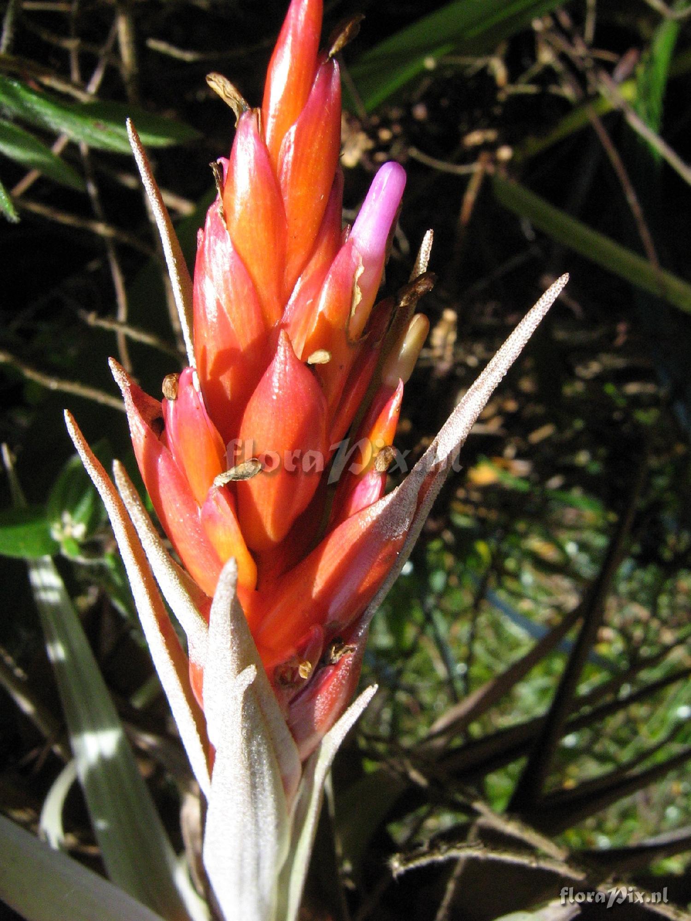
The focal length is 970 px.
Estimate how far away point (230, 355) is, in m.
0.154
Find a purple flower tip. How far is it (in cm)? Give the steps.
Pixel: (378, 212)
Endpoints: (365, 264), (394, 163)
Size in the image = √((394 − 365)² + (264 − 163)²) = 105 px
Real size ≈ 1.6 cm
Depth = focal length × real size ÷ size in the image = 970 × 1.6 ÷ 105 = 14.8 cm
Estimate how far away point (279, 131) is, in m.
0.151
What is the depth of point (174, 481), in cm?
15.5
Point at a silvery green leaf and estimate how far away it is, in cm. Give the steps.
Pixel: (150, 614)
Endpoints: (67, 412), (208, 788)
Size in the image = √((208 − 67)² + (788 − 412)²) = 402 px
Real size ≈ 6.8 cm
Depth = focal length × real size ÷ size in the image = 970 × 6.8 ÷ 402 = 16.4 cm
